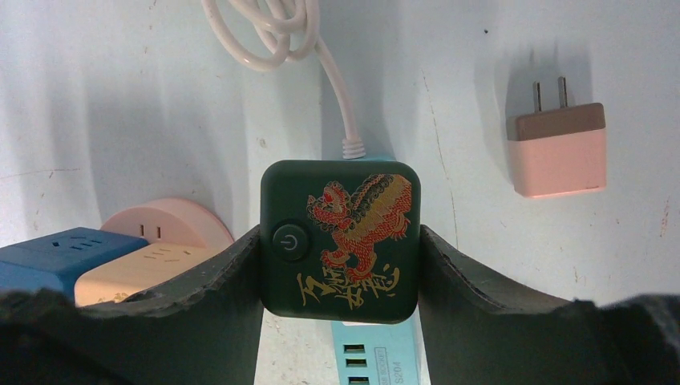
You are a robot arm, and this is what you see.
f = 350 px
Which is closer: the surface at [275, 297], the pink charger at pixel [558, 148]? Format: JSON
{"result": "surface at [275, 297]"}
